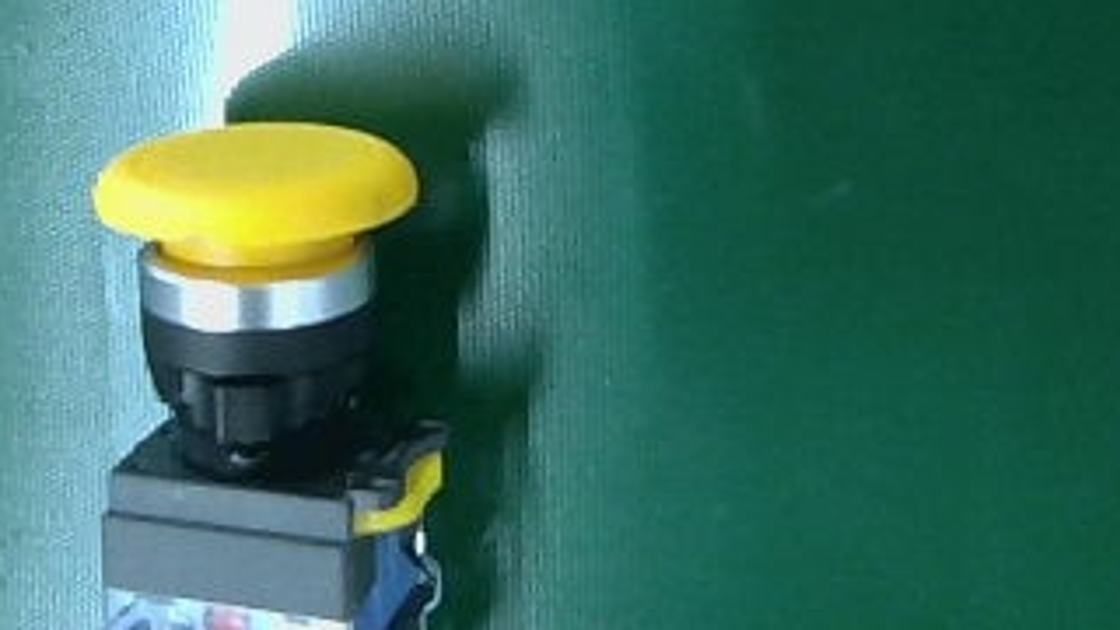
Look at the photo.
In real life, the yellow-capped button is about 1.6 inches long.
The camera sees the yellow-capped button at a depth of 7.6 inches.
